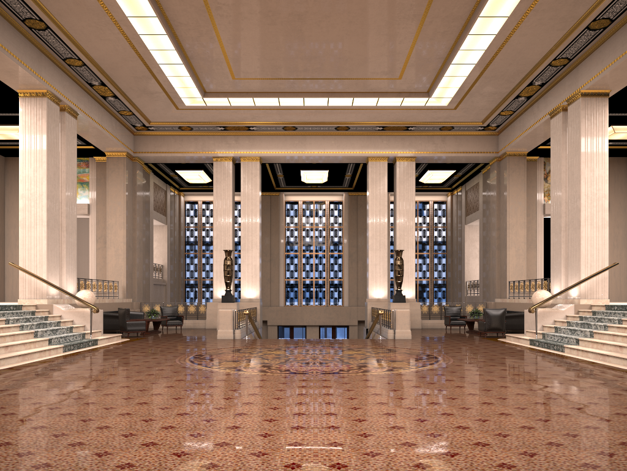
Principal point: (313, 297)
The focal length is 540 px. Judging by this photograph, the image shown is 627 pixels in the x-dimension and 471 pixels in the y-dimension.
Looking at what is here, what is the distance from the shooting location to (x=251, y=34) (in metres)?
12.9

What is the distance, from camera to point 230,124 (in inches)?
751

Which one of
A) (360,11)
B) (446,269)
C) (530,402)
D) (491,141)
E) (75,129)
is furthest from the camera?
(446,269)

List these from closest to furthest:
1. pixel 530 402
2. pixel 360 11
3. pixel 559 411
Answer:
pixel 559 411, pixel 530 402, pixel 360 11

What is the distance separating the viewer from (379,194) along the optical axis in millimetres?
20072

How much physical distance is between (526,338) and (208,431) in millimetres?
10473

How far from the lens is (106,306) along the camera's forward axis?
17369mm

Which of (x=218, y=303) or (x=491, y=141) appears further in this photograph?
(x=491, y=141)

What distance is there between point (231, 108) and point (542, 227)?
12027 mm

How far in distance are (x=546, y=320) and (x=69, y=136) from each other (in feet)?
44.7

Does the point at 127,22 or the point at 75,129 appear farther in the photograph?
the point at 75,129

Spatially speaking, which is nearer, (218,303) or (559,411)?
(559,411)

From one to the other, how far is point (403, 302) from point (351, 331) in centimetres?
814

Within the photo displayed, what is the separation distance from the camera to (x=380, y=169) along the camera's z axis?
65.8ft

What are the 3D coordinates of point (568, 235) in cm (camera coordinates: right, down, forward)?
(675, -165, 1427)

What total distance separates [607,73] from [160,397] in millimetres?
12449

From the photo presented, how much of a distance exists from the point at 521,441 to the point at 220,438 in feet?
7.87

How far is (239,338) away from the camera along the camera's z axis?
14803 mm

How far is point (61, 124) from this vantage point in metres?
14.7

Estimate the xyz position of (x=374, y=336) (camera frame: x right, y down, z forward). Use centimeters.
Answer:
(200, 128, 1775)

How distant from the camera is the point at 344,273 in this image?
88.1 feet

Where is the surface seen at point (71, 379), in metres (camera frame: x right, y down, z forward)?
(-3.37, 1.14, 7.52)

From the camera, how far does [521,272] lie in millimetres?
19344
